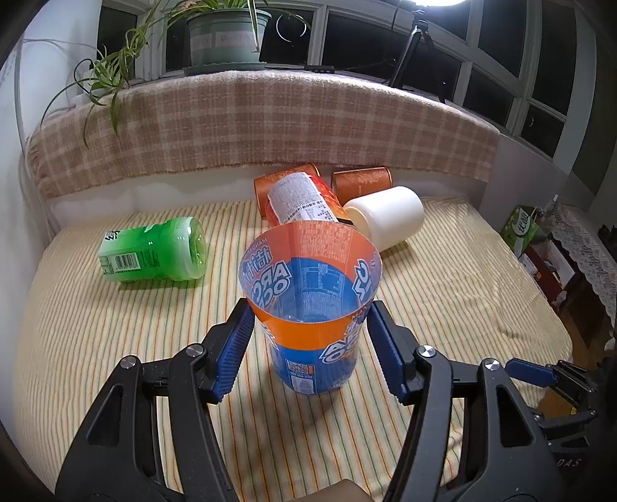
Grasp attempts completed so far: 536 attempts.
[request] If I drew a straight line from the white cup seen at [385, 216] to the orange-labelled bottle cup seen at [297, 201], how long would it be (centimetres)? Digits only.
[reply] 10.2
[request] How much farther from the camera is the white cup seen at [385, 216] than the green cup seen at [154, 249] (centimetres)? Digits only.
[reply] 6.3
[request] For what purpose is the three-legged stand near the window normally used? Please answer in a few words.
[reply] Supporting a light or camera
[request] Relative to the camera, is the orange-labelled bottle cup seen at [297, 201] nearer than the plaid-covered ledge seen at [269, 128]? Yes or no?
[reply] yes
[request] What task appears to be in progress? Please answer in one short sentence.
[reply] The gripper appears to be grasping or releasing a cup-shaped container.
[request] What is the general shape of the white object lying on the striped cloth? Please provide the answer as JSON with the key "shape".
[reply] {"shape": "cylindrical"}
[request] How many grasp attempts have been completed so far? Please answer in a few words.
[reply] 536 attempts
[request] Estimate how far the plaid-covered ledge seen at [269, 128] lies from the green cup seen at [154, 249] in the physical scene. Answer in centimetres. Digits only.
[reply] 21.1
